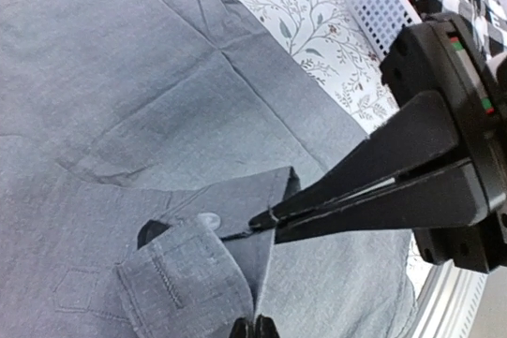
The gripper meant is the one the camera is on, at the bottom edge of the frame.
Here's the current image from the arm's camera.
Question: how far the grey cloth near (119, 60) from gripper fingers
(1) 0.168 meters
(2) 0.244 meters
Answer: 2

